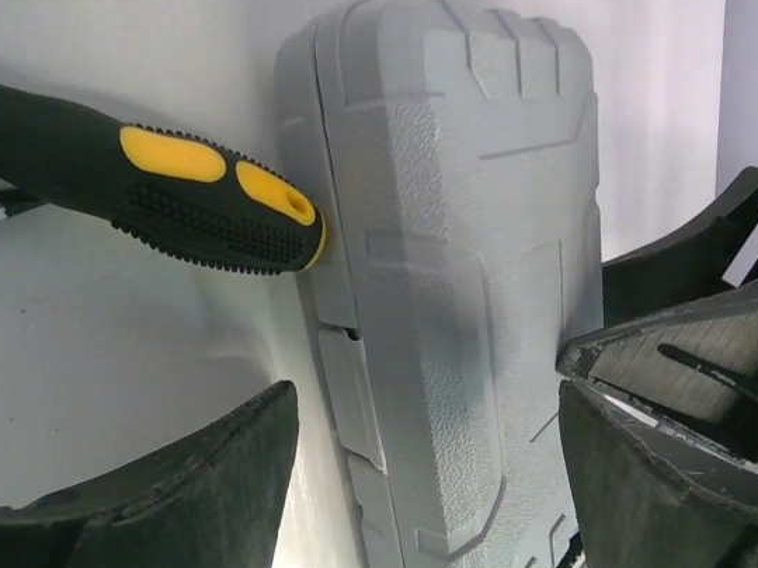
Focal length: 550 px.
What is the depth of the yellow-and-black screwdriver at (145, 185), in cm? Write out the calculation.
True span ≈ 2.0 cm
Edge pixels: (131, 233), (162, 131)
Span in pixels = √((162 − 131)² + (233 − 131)²) = 107 px
Depth = focal length × true span / span in pixels = 550 × 2.0 / 107 = 10.3 cm
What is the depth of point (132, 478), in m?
0.083
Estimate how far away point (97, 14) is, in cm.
11.0
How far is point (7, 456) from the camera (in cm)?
10.4
